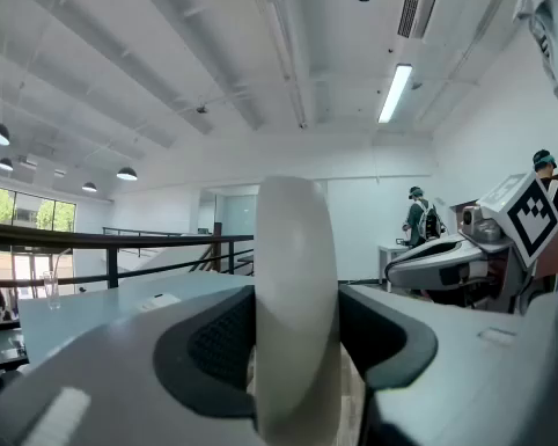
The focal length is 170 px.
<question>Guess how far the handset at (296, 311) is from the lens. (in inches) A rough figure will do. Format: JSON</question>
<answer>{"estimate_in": 3}</answer>
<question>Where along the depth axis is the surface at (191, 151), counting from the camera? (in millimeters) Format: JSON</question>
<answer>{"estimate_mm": 4359}</answer>
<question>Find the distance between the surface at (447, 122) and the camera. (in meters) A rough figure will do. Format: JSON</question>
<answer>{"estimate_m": 2.17}</answer>
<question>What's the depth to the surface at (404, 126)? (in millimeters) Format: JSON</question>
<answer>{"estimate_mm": 2919}</answer>
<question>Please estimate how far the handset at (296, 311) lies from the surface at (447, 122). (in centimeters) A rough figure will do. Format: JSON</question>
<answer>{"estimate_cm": 436}</answer>
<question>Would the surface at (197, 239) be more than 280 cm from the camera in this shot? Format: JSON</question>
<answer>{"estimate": false}</answer>
